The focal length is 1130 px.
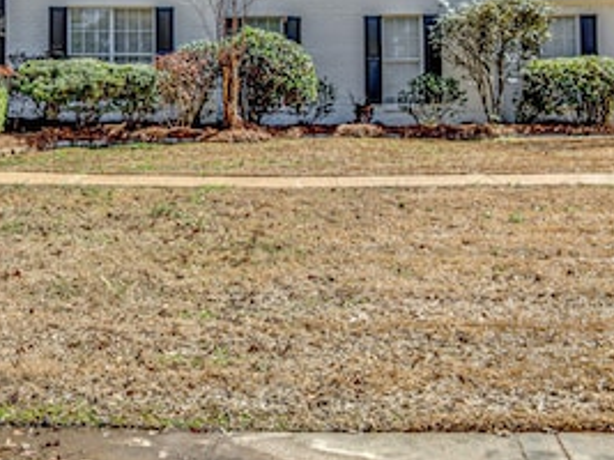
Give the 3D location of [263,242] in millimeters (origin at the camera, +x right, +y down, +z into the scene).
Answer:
(-426, 121, 11017)

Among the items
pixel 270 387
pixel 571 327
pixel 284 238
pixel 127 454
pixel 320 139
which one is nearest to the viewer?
pixel 127 454

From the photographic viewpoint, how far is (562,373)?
7.60 m

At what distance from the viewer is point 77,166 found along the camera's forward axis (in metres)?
15.3

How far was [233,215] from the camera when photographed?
12.1 metres

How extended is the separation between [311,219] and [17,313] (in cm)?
408

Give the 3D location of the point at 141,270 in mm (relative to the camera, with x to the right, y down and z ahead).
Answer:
(-1466, 362, 10010)

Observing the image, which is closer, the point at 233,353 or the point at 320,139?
the point at 233,353

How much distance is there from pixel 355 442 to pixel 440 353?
71.1 inches

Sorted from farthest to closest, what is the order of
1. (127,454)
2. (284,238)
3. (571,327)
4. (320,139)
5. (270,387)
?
(320,139), (284,238), (571,327), (270,387), (127,454)

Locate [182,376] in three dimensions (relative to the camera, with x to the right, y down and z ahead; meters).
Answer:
(-0.81, 0.94, 7.38)

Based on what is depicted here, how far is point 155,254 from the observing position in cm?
1059

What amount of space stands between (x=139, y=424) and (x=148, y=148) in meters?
10.9

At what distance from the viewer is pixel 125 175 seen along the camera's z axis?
1467 cm

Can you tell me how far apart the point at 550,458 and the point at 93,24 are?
15.7 m

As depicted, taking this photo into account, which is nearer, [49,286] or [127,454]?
[127,454]

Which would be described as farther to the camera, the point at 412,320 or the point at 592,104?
the point at 592,104

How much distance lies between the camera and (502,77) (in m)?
21.0

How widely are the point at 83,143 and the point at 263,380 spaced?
10.9 meters

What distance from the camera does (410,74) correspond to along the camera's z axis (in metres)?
21.5

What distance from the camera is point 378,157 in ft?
54.0

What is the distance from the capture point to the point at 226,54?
18.5 metres

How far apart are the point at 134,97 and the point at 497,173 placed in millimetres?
6560
